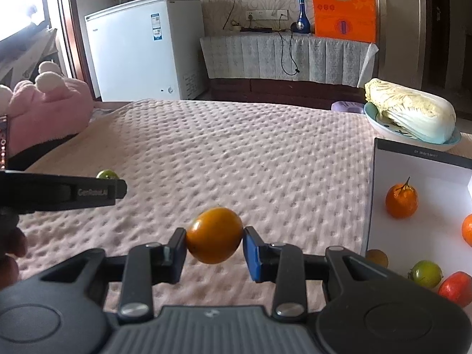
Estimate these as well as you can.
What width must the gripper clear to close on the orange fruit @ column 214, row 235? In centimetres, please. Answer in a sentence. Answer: A grasp on the orange fruit @ column 214, row 235 requires a jaw opening of about 3.3 centimetres.
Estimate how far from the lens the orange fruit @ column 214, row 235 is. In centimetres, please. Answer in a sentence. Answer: The depth of the orange fruit @ column 214, row 235 is 13.4 centimetres.
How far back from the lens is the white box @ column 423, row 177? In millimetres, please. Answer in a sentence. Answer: Along the camera's viewing axis, the white box @ column 423, row 177 is 281 millimetres out.
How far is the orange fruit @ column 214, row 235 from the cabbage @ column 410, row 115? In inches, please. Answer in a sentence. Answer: Between the orange fruit @ column 214, row 235 and the cabbage @ column 410, row 115, the distance is 16.7 inches.
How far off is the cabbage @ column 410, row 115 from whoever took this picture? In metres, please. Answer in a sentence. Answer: In camera coordinates, the cabbage @ column 410, row 115 has a depth of 0.356 metres.
